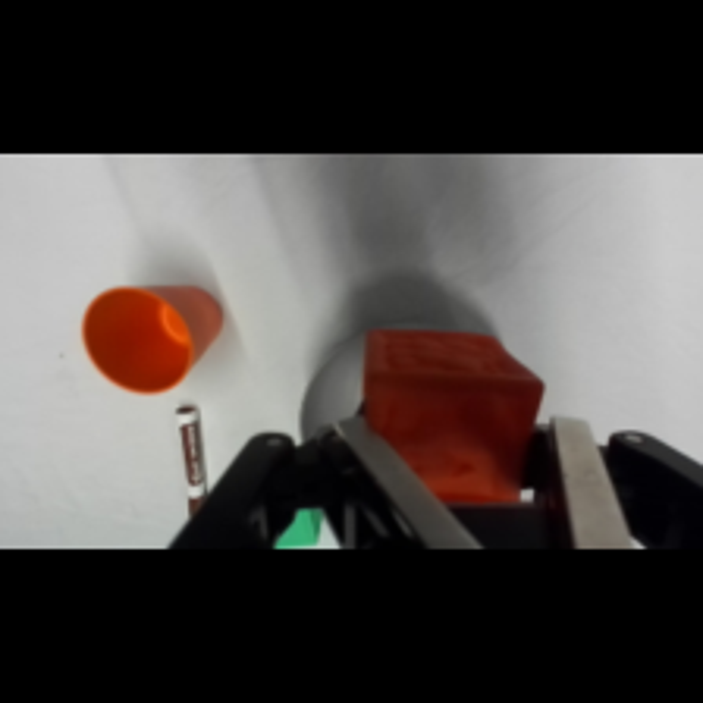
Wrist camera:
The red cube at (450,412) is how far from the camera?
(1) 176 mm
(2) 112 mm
2
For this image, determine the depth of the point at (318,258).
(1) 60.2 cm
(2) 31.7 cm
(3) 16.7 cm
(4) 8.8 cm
2
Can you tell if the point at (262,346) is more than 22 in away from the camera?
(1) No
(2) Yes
1
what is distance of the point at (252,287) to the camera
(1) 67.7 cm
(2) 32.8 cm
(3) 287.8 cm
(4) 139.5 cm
2
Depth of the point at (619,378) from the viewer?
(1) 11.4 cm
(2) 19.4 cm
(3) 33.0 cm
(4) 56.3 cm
3
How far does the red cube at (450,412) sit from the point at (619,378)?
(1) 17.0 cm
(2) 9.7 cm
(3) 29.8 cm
3
